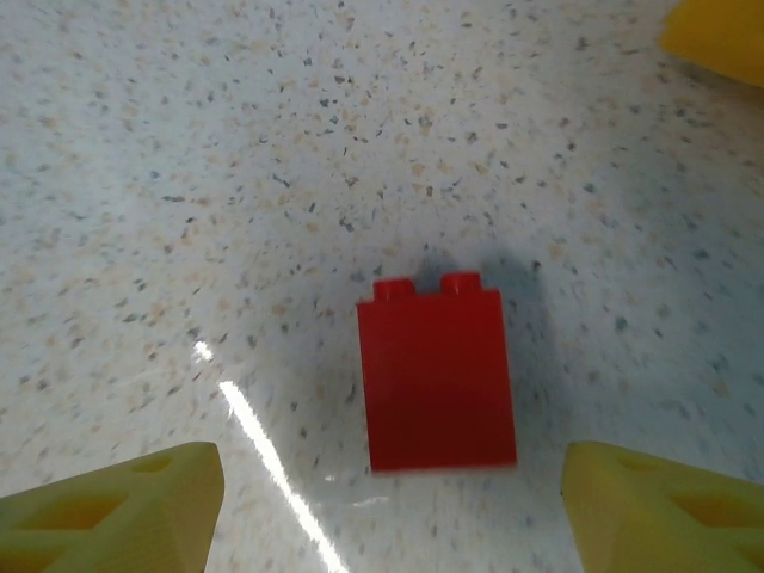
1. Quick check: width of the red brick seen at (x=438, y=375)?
3.2 cm.
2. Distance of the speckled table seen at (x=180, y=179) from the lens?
14.4 cm.
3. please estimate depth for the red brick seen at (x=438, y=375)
10.3 cm.
